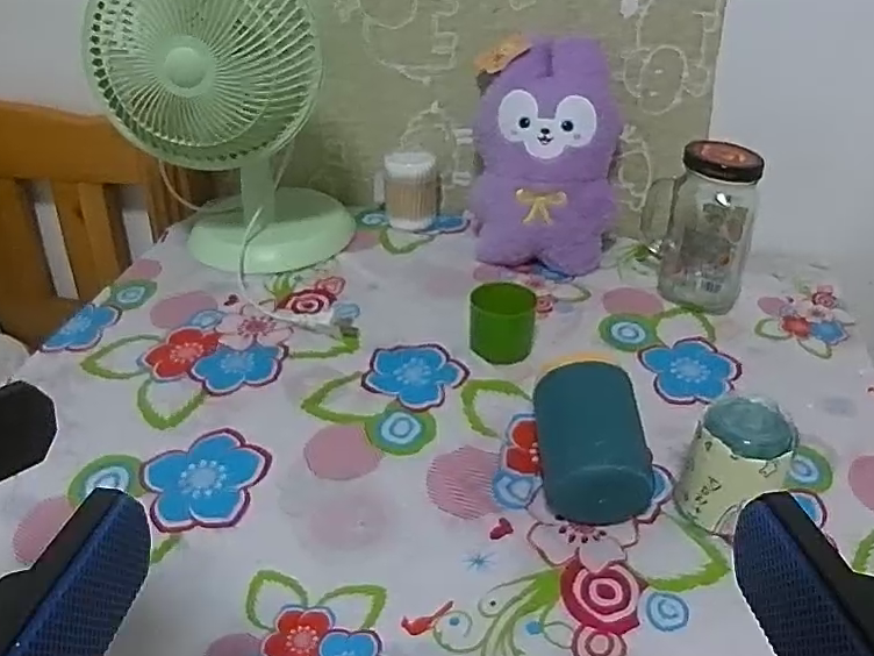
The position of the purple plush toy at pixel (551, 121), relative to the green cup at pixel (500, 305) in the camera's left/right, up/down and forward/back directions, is 5.5 cm to the right, 16.7 cm up and 7.6 cm forward.
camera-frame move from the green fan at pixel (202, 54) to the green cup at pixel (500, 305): 23.6 cm to the right, 20.0 cm down and 3.9 cm forward
